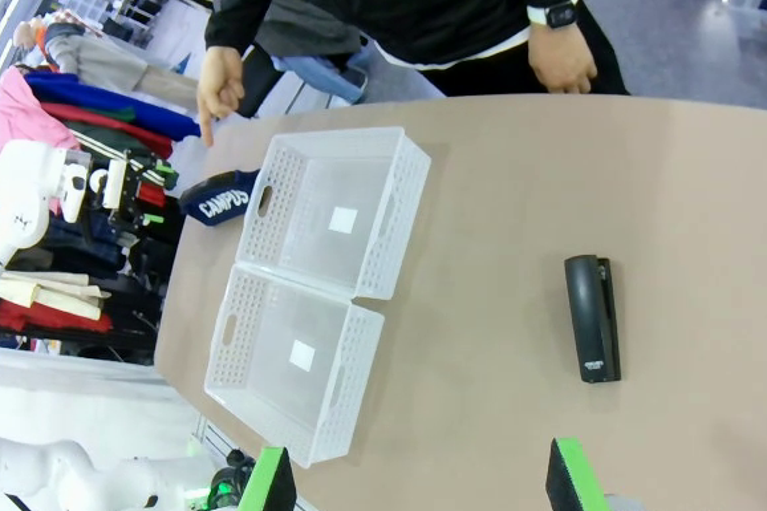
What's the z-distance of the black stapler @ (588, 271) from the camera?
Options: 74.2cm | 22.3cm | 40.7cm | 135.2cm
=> 40.7cm
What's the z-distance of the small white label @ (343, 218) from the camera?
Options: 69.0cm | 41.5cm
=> 69.0cm
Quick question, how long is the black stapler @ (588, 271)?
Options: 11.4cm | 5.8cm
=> 11.4cm
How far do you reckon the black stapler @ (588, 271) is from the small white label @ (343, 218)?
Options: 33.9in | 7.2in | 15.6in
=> 15.6in
